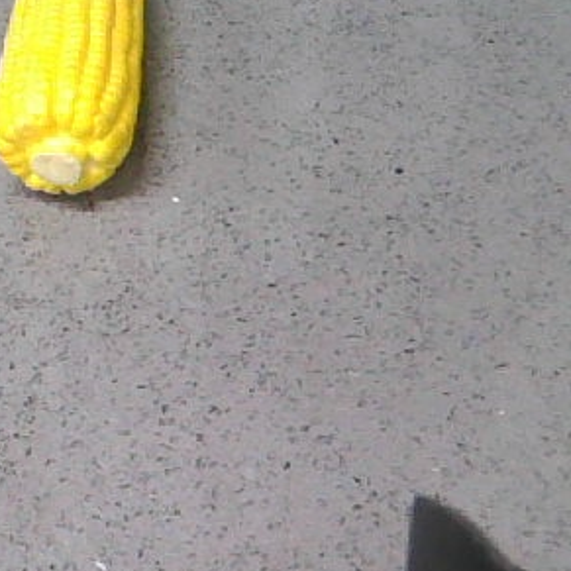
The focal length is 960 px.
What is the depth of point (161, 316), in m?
0.32
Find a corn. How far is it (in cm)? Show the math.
Pixel: (69, 38)
Opposite edges: (7, 29), (144, 54)
Size in the image = sqrt((144 - 7)**2 + (54 - 29)**2) = 139 px
True size ~ 5.0 cm
Depth = focal length * true size / size in the image = 960 * 5.0 / 139 = 34.5 cm
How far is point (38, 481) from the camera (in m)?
0.28
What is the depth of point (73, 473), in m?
0.29
